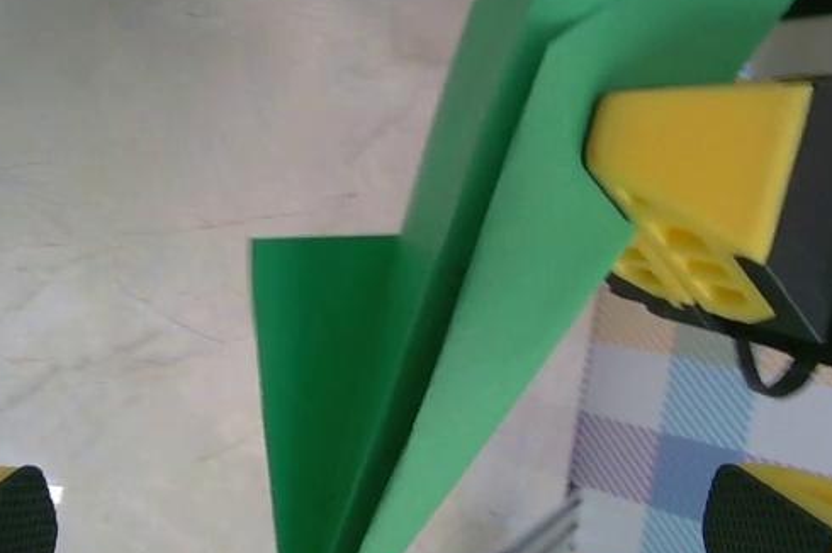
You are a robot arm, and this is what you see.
left/right shift for the plane at pixel [481, 280] = right: 19 mm
the plane at pixel [481, 280] depth along approach from the jaw tips = 39 mm
